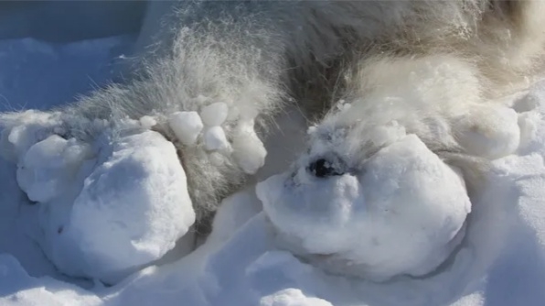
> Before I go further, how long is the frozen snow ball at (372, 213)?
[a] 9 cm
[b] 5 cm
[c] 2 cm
a
